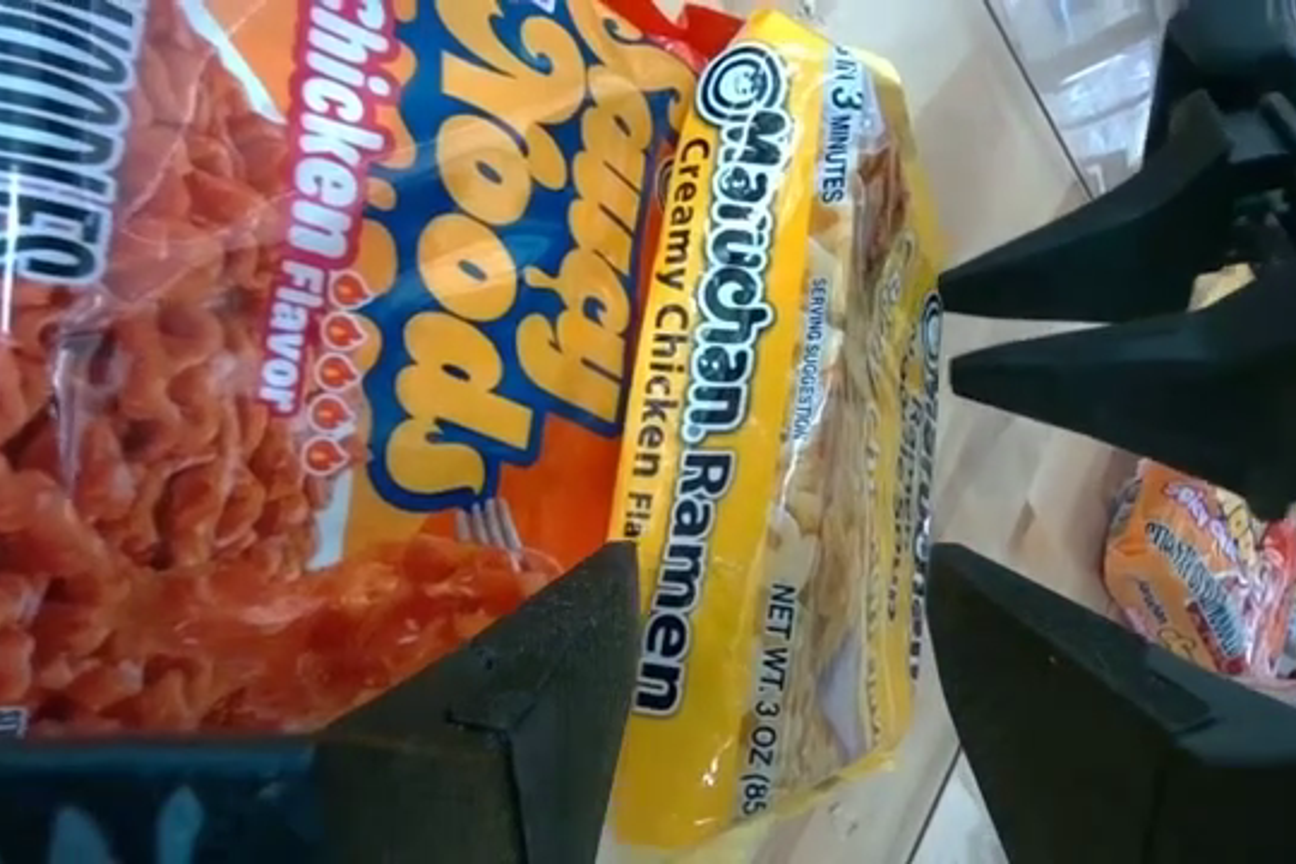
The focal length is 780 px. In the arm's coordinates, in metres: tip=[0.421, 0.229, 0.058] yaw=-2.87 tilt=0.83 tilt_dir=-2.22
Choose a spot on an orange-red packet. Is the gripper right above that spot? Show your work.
Orange-red packet: at (226, 361)
Going straight down, the gripper lands at: (786, 575)
Offset right in the picture ≈ -0.067 m
Offset up in the picture ≈ 0.024 m
Picture right, in the arm's axes = (cos(yaw), sin(yaw)) = (cos(-2.87), sin(-2.87)) = (-0.963, -0.268)
Picture up, in the arm's axes = (-sin(yaw), cos(yaw)) = (0.268, -0.963)
Move = offset right × picture right + offset up × picture up = -0.067 × (-0.963, -0.268) + 0.024 × (0.268, -0.963) = (0.071, -0.005) m
Goal = tip + move = (0.421, 0.229) + (0.071, -0.005) = (0.492, 0.224) m
Distance to move = √(0.071² + (-0.005)²) = 0.071 m
Lined up (within 0.02 m)? 0.071 ≥ 0.02, so no
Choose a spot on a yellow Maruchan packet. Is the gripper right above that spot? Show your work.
Yellow Maruchan packet: at (778, 433)
Going straight down, the gripper lands at: (786, 575)
Offset right in the picture ≈ 0.001 m
Offset up in the picture ≈ 0.021 m
Picture right, in the arm's axes = (cos(yaw), sin(yaw)) = (cos(-2.87), sin(-2.87)) = (-0.963, -0.268)
Picture up, in the arm's axes = (-sin(yaw), cos(yaw)) = (0.268, -0.963)
Move = offset right × picture right + offset up × picture up = 0.001 × (-0.963, -0.268) + 0.021 × (0.268, -0.963) = (0.005, -0.020) m
Goal = tip + move = (0.421, 0.229) + (0.005, -0.020) = (0.426, 0.209) m
Distance to move = √(0.005² + (-0.020)²) = 0.021 m
Lined up (within 0.02 m)? 0.021 ≥ 0.02, so no
